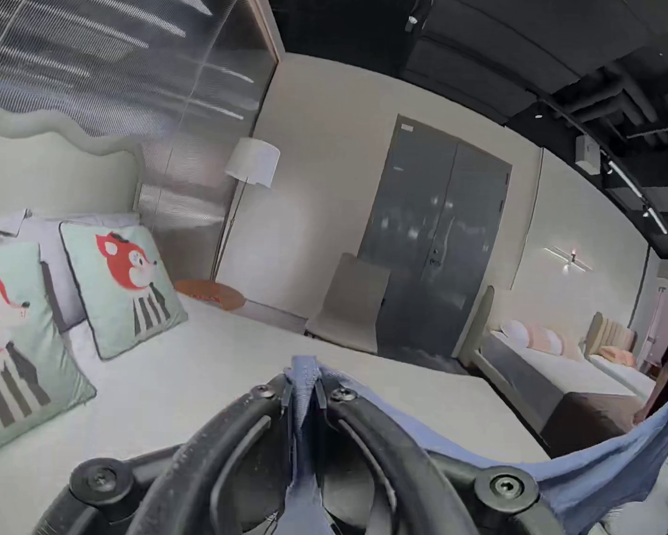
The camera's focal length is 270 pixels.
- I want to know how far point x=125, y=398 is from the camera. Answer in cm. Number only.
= 45.3
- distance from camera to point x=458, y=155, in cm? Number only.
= 253.3
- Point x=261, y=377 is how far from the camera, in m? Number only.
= 0.767
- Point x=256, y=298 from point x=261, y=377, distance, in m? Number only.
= 2.001
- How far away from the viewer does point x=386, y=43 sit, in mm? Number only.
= 2298
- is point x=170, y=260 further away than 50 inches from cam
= yep
